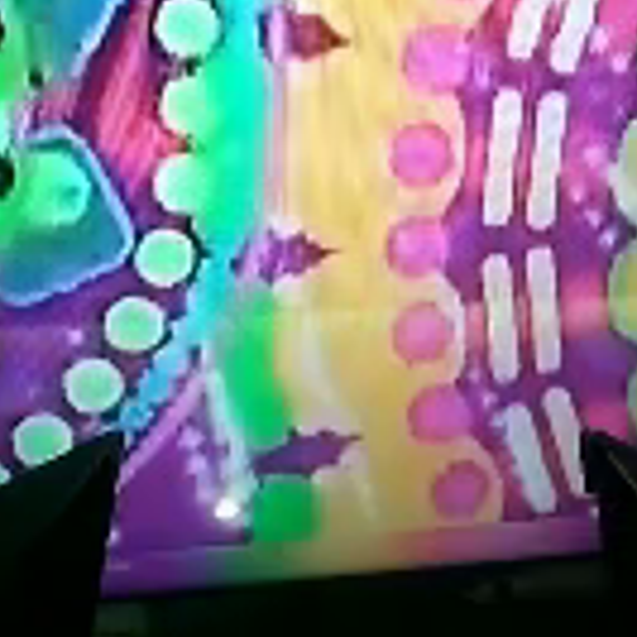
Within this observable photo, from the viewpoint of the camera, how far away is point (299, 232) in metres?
0.292

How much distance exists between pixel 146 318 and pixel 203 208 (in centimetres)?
3.2

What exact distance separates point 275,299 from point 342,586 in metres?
0.088

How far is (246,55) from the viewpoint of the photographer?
0.903ft

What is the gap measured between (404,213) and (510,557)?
10.9 centimetres

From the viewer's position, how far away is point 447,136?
0.949 ft

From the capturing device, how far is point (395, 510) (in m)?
0.323

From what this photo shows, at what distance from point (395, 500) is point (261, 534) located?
0.125 feet

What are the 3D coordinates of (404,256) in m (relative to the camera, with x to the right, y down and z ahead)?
(0.022, -0.016, 0.298)

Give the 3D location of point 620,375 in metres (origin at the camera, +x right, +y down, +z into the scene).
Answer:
(0.083, 0.016, 0.319)

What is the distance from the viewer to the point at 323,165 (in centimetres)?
28.7

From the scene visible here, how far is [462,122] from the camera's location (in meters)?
0.288

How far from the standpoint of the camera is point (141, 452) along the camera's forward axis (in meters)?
0.306

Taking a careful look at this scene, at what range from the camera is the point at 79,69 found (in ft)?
0.889

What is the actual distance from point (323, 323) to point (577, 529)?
0.099 meters

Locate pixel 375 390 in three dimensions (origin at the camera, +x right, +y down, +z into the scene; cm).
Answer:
(1.5, 1.9, 31.0)

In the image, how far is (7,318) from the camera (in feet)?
0.949

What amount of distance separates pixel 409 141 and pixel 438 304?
0.045m
